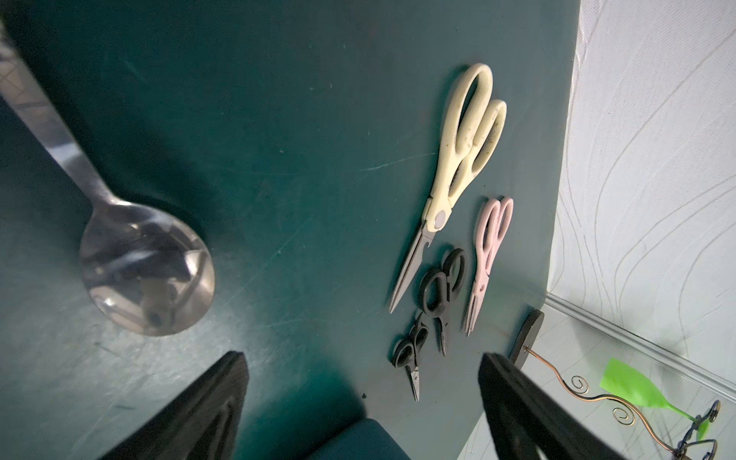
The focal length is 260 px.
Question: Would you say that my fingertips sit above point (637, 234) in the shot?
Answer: No.

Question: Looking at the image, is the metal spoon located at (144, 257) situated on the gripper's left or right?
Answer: Left.

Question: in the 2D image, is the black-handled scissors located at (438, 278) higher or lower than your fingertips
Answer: Higher.

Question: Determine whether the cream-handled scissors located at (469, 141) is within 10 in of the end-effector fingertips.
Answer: Yes.

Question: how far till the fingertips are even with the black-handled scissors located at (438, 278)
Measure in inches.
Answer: 5.6 in.

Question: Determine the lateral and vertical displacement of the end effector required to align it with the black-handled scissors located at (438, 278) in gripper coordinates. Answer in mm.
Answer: Right 73 mm; down 73 mm.

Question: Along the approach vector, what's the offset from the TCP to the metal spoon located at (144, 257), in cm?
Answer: 1.4 cm.

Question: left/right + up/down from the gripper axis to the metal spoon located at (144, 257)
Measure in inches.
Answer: Left 3.1 in; up 1.5 in.

